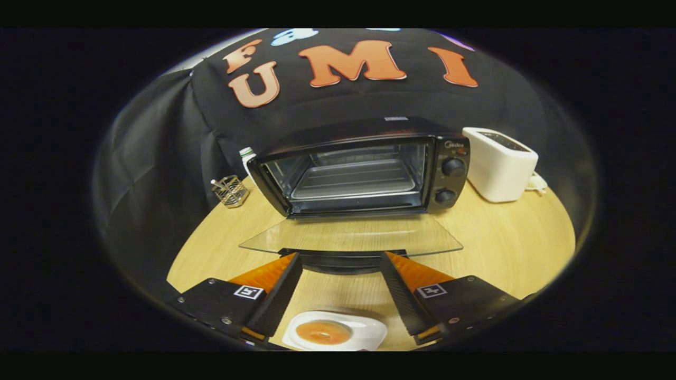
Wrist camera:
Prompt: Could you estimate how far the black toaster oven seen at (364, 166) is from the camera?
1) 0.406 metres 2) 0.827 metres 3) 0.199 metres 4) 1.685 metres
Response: 1

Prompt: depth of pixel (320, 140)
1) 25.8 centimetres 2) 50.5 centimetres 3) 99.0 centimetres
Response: 1

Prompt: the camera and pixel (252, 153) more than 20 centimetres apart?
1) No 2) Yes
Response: 2

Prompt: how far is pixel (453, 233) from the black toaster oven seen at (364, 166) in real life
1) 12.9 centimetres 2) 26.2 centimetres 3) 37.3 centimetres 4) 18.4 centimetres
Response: 2

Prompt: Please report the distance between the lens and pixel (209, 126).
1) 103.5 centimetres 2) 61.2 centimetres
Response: 2

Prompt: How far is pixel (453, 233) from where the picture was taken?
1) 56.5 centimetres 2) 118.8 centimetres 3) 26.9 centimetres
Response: 3

